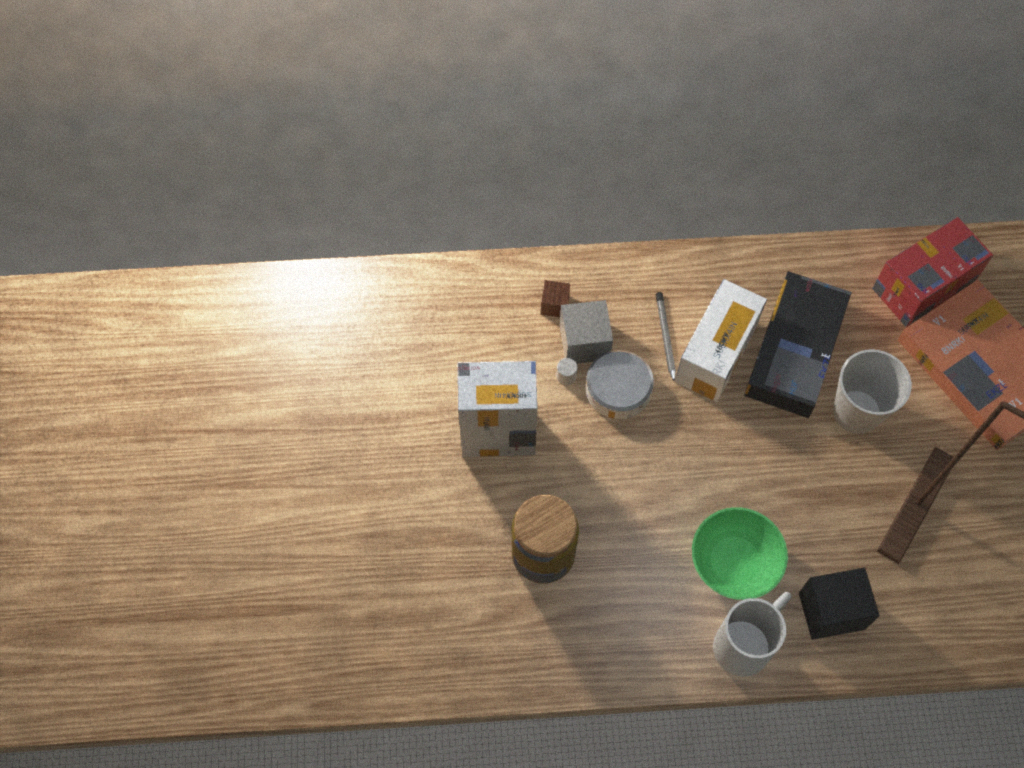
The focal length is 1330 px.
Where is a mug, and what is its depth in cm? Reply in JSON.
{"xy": [750, 635], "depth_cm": 158.7}
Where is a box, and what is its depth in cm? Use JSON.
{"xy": [720, 340], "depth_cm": 166.7}
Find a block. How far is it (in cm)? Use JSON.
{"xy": [554, 297], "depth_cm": 173.7}
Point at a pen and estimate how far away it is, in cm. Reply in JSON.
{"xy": [665, 335], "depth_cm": 174.2}
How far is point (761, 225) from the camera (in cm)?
229.3
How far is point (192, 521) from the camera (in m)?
1.648
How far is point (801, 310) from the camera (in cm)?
172.5
